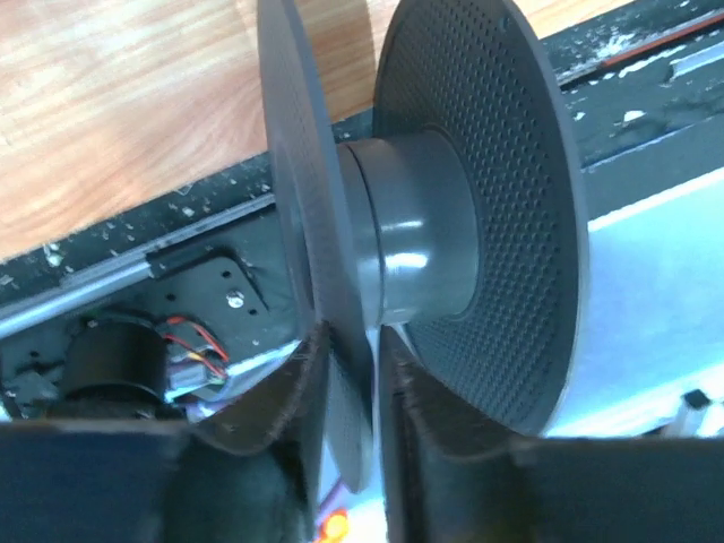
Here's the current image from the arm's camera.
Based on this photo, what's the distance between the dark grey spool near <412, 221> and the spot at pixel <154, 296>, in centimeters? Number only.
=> 21.4
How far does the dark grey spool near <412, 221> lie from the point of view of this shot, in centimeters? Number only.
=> 17.9
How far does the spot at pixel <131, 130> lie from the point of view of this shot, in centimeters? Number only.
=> 25.6
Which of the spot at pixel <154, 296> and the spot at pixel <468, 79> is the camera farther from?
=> spot at pixel <154, 296>
